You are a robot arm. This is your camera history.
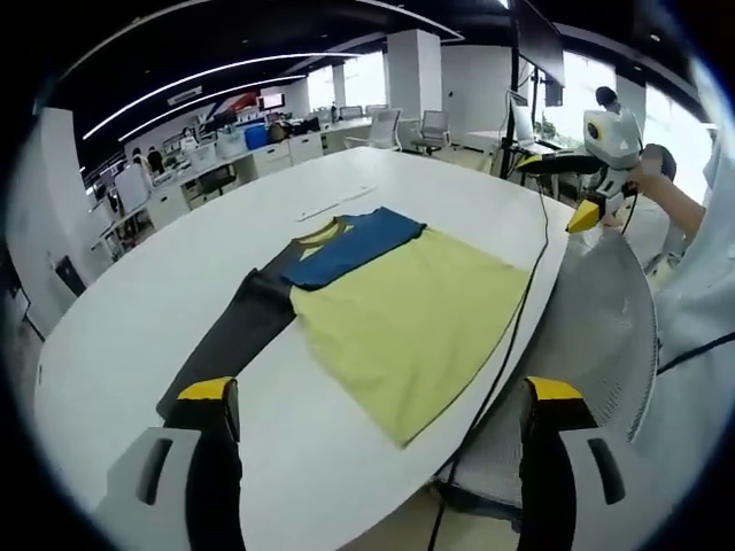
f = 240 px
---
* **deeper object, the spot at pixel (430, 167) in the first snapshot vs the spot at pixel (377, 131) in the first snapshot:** The spot at pixel (377, 131) in the first snapshot.
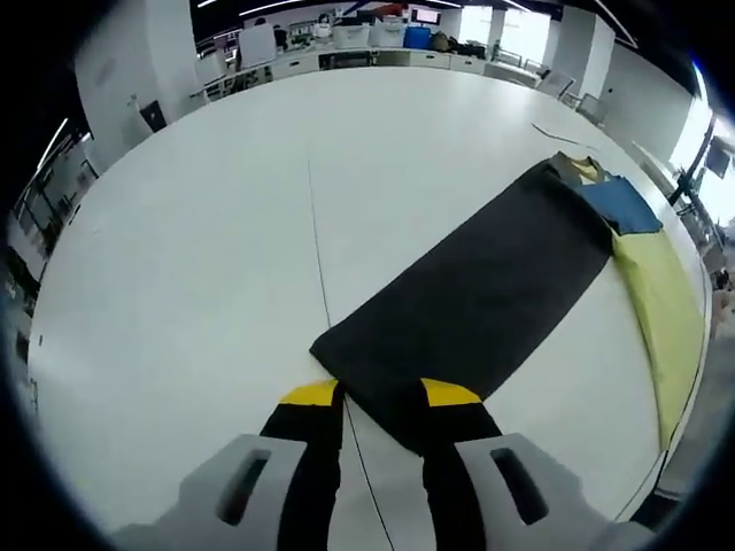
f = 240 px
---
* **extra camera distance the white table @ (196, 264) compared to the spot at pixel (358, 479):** 7 centimetres.
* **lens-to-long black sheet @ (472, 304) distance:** 14 centimetres.
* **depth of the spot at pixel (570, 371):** 12 centimetres.
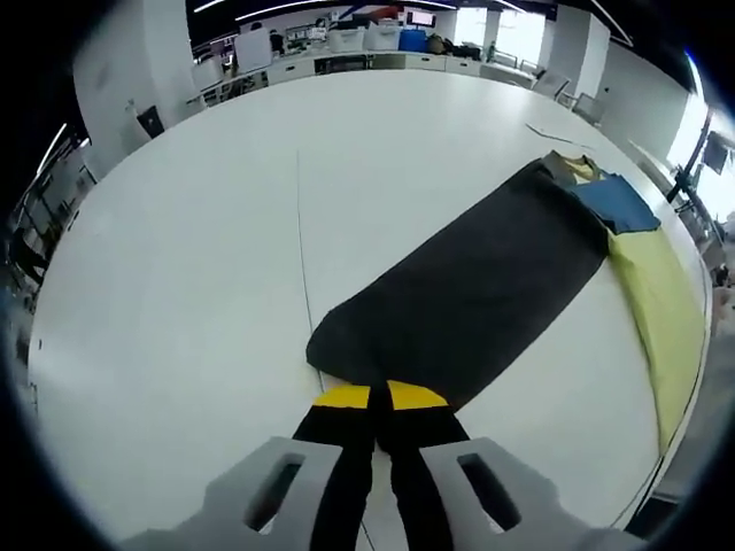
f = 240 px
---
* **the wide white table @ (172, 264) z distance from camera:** 17 centimetres.
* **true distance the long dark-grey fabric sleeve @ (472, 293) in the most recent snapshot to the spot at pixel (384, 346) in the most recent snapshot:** 7 centimetres.
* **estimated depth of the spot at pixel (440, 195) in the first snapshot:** 68 centimetres.
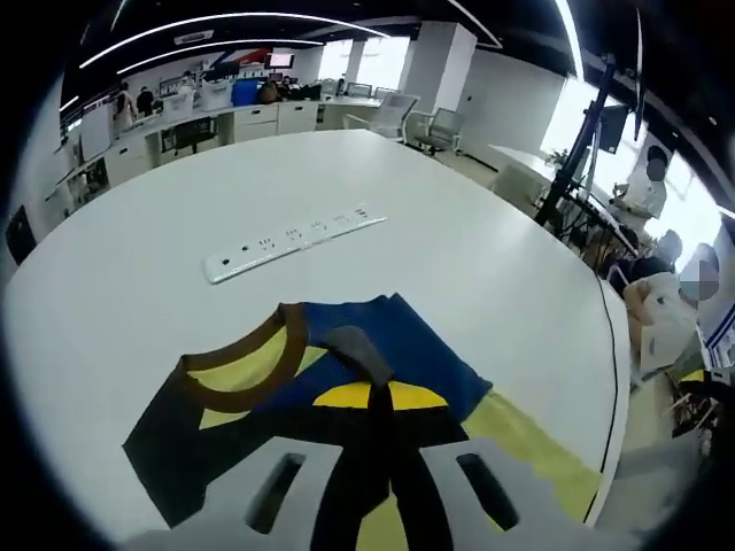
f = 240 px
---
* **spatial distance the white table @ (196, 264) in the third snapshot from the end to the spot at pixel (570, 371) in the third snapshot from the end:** 30 centimetres.
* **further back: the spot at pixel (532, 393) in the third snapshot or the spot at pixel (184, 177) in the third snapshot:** The spot at pixel (184, 177) in the third snapshot.
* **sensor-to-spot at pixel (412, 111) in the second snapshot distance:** 32 centimetres.
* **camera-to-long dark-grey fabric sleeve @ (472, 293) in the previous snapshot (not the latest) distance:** 15 centimetres.
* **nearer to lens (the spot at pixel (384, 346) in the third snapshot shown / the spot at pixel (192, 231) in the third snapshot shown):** The spot at pixel (384, 346) in the third snapshot shown.
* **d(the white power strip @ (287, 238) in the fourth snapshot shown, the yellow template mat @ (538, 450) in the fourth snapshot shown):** 41 centimetres.
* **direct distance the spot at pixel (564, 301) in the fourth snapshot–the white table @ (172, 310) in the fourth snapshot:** 59 centimetres.
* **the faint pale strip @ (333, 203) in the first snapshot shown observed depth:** 67 centimetres.
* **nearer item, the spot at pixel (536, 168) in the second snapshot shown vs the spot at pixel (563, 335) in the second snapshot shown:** The spot at pixel (563, 335) in the second snapshot shown.
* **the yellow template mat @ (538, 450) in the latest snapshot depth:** 16 centimetres.
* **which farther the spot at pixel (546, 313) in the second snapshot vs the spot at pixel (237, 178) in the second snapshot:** The spot at pixel (237, 178) in the second snapshot.
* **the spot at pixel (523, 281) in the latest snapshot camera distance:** 36 centimetres.
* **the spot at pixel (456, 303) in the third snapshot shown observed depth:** 15 centimetres.
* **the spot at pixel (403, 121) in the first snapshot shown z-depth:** 306 centimetres.
